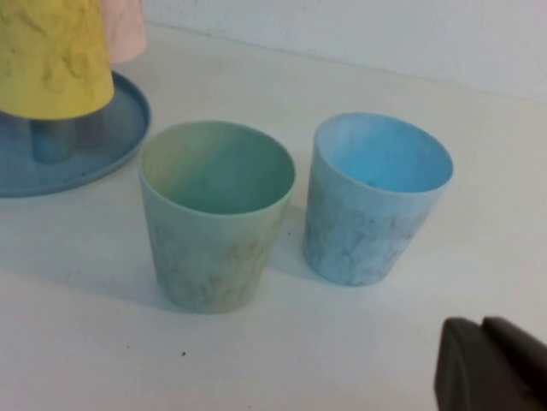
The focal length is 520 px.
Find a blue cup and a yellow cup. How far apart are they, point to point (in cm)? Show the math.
Blue cup: pixel (375, 197), depth ≈ 26.3 cm
Yellow cup: pixel (54, 53), depth ≈ 28.8 cm
Difference across the image ≈ 19.0 cm
Depth difference = 28.8 − 26.3 = 2.5 cm
Total distance = √(difference across the image² + depth difference²) = √(19.0² + 2.5²) = 19.2 cm
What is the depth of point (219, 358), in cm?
27.9
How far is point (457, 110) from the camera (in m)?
0.527
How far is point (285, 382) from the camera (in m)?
0.275
